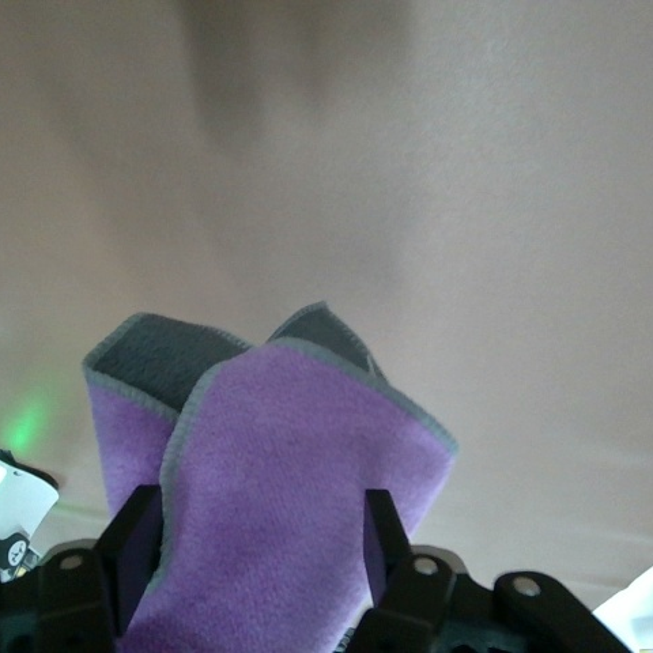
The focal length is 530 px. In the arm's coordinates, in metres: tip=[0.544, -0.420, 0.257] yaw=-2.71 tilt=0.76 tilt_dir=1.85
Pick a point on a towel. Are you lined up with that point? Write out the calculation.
Towel: at (278, 475)
Spot straight below the gripper: (335, 131)
Error right in the image ≈ 0.004 m
Error up in the image ≈ 0.019 m (measured parallel to the ground, though from here the point appears below the landing spot)
Image right, in the arm's axes = (cos(yaw), sin(yaw)) = (cos(-2.71), sin(-2.71)) = (-0.908, -0.418)
Image up, in the arm's axes = (-sin(yaw), cos(yaw)) = (0.418, -0.908)
Move = error right · image right + error up · image up = 0.004 · (-0.908, -0.418) + 0.019 · (0.418, -0.908) = (0.004, -0.019) m
Target = tip + move = (0.544, -0.420) + (0.004, -0.019) = (0.548, -0.439) m
Length of the move = √(0.004² + (-0.019)²) = 0.019 m
Lined up (within 0.02 m)? 0.019 < 0.02, so yes
